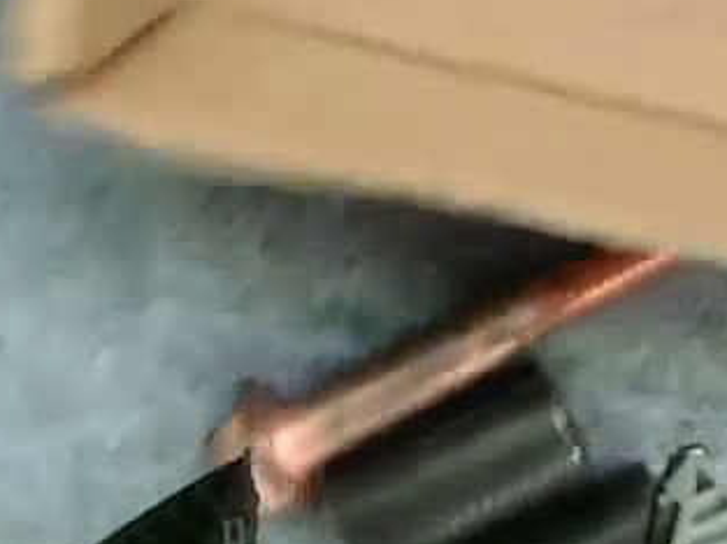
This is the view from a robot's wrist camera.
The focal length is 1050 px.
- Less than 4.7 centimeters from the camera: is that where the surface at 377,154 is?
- no
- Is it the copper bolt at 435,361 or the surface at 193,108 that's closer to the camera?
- The surface at 193,108, I think.
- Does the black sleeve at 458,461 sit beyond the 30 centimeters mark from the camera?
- no
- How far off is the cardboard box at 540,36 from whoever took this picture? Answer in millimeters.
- About 132 millimeters.
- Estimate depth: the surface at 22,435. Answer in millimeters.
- Looks like 153 millimeters.
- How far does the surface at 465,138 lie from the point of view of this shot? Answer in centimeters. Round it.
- About 10 centimeters.
